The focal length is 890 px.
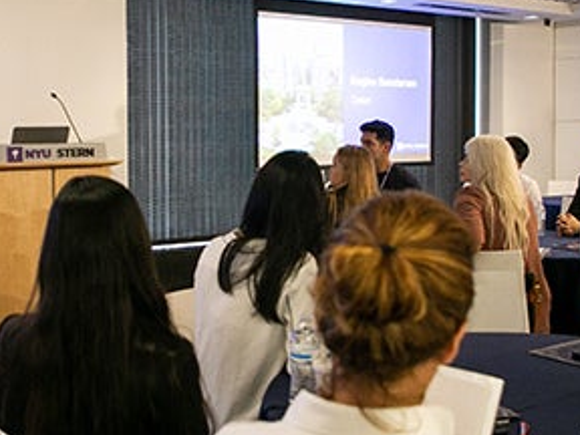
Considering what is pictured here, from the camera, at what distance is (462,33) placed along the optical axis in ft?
32.0

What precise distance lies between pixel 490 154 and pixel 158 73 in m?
4.08

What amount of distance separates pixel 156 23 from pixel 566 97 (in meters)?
4.91

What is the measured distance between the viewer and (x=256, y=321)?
2411mm

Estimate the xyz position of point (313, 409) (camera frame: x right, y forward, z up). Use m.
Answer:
(0.03, 1.18, -0.25)

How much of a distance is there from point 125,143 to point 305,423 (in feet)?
20.7

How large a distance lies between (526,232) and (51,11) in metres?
4.32

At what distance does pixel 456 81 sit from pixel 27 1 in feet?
16.2

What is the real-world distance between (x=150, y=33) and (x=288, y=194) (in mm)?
5344

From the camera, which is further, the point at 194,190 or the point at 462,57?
the point at 462,57

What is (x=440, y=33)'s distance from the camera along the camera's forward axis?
9.58 meters

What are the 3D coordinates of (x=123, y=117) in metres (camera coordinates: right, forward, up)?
(-1.37, 7.21, 0.82)

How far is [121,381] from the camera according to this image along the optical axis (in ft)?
5.42

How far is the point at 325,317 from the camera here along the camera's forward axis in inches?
47.6

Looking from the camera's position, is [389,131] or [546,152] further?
[546,152]

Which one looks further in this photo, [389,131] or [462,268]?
[389,131]

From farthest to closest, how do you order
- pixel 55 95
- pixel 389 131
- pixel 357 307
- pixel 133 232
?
pixel 55 95, pixel 389 131, pixel 133 232, pixel 357 307

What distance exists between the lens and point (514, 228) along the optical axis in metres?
4.07

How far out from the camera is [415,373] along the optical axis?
1.17m

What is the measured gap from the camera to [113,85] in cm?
713

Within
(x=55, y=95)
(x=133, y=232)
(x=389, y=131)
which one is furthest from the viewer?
(x=55, y=95)

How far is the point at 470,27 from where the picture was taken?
32.3 ft

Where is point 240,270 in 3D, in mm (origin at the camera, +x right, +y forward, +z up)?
(-137, 2443, -145)
